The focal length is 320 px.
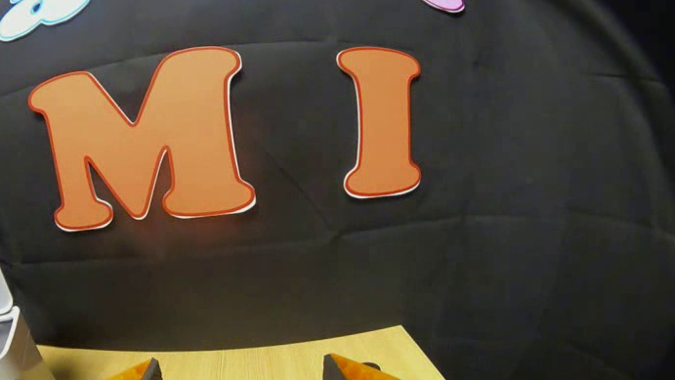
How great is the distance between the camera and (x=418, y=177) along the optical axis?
607 millimetres

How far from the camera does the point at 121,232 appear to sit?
1.371 ft

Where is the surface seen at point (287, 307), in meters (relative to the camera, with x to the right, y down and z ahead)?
(-0.086, 0.254, 0.559)

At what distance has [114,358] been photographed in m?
0.428

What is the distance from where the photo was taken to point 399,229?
612 mm

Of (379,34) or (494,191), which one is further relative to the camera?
(494,191)

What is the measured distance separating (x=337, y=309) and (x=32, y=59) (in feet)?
2.650

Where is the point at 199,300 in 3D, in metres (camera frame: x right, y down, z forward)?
(-0.241, 0.227, 0.491)

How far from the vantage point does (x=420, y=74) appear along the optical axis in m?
0.579

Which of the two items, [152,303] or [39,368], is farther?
[152,303]

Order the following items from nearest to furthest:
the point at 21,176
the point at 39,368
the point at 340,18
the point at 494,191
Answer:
the point at 39,368 → the point at 21,176 → the point at 340,18 → the point at 494,191

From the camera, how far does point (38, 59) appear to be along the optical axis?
0.305 meters

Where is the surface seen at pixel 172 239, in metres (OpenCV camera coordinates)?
(-0.268, 0.091, 0.454)

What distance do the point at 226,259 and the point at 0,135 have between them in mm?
501

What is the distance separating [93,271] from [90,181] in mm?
191

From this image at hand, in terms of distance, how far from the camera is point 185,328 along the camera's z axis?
49.1cm

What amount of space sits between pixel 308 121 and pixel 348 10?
0.906 ft

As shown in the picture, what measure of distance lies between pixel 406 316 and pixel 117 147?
0.718m

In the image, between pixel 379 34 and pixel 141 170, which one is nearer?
pixel 141 170

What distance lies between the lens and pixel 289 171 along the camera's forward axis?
50.9 cm

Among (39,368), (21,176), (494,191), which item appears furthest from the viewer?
(494,191)

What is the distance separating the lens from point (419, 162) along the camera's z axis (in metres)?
0.603

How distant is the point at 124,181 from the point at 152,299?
25.5 cm
